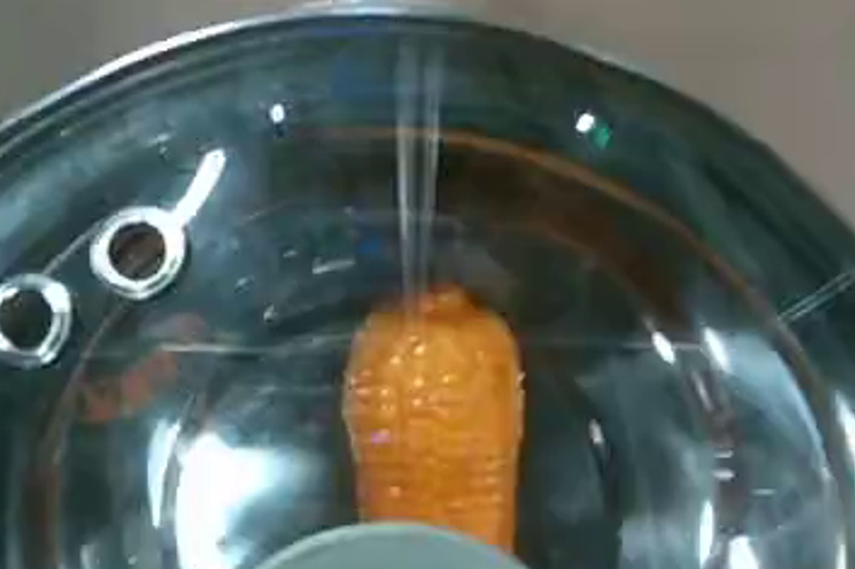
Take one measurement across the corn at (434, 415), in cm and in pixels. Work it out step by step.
Physical size ≈ 4.4 cm
Opposite edges: (345, 408), (521, 422)
Apparent size = √((521 − 345)² + (422 − 408)²) = 177 px
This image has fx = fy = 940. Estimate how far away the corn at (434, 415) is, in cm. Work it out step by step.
Depth = focal length × physical size ÷ apparent size = 940 × 4.4 ÷ 177 = 23.4 cm
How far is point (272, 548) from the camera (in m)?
0.267
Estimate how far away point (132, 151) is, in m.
0.179
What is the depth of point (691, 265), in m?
0.195
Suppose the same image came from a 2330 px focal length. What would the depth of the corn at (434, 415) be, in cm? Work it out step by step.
Depth = focal length × physical size ÷ apparent size = 2330 × 4.4 ÷ 177 = 57.9 cm
